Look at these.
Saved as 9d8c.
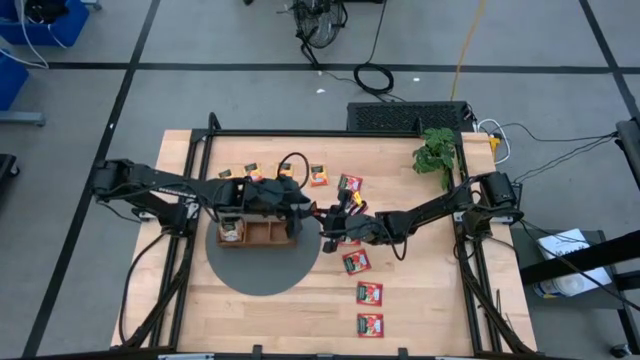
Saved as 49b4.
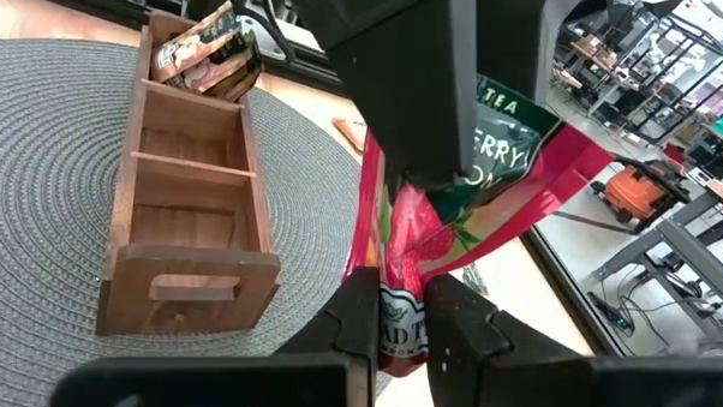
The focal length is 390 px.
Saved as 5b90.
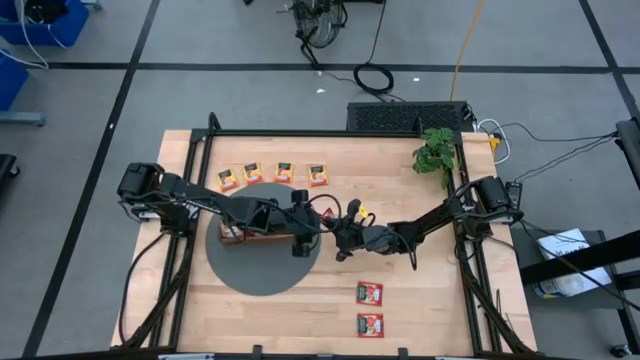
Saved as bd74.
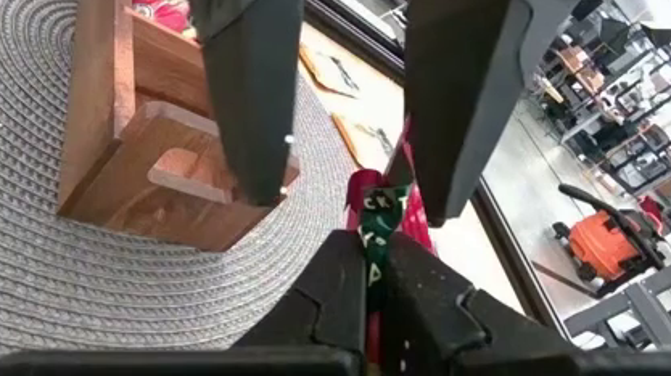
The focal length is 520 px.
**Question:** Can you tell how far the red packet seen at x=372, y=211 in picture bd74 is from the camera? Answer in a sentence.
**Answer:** I'd say 10.2 cm.

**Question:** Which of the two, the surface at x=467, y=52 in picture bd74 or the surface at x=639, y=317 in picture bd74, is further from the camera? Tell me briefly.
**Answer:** Farther: the surface at x=639, y=317 in picture bd74

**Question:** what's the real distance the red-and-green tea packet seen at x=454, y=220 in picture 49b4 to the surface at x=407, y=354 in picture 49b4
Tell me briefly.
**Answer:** roughly 3.3 cm

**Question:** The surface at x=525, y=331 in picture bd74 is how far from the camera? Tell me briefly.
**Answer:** About 6.4 cm from the camera.

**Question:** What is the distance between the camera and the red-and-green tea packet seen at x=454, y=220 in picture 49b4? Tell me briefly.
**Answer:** Looks like 8.4 cm.

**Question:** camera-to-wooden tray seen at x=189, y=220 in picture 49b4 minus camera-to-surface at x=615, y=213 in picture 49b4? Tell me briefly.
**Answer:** About -312.8 cm.

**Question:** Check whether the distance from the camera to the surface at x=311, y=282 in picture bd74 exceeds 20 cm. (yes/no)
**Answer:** no

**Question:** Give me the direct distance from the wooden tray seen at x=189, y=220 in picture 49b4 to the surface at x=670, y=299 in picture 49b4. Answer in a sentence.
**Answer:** I'd say 330.3 cm.

